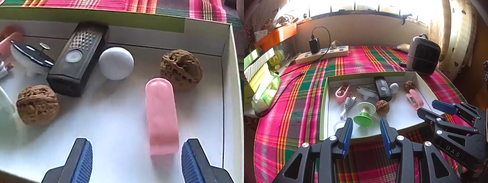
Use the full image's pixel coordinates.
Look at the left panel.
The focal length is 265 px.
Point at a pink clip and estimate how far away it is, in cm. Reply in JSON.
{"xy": [161, 124], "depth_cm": 15.0}
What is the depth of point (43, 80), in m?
0.203
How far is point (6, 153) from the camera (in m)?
0.161
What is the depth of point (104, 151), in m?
0.162
